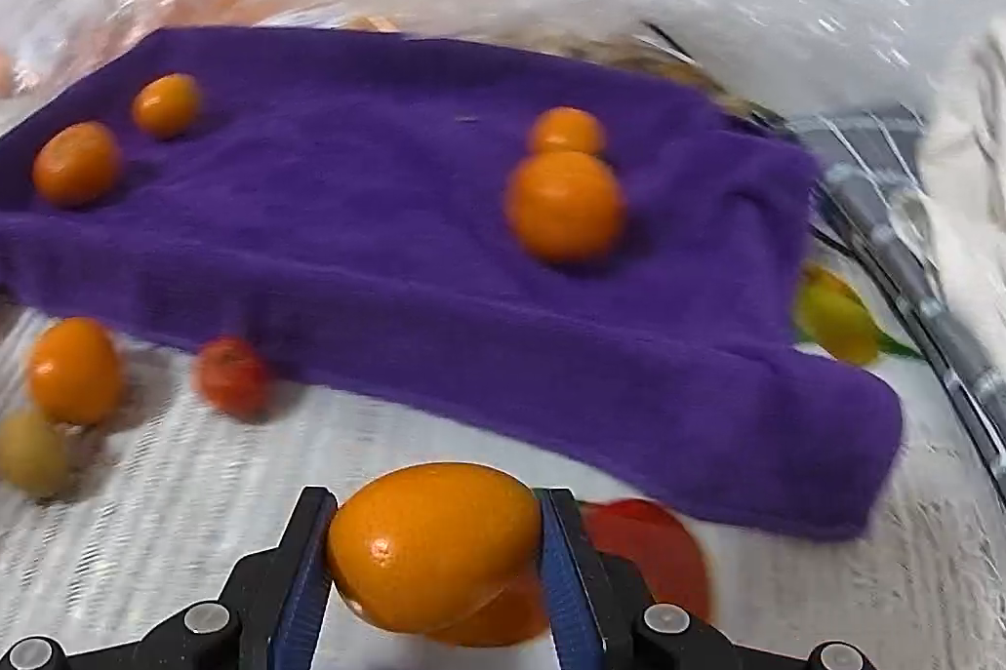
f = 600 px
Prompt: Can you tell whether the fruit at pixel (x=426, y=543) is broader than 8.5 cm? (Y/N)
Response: N

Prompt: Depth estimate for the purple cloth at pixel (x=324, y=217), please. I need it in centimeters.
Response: 22.9 cm

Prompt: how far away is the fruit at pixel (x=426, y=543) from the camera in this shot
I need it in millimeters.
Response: 98 mm

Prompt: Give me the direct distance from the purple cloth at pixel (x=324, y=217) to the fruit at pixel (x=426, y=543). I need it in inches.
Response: 6.4 in

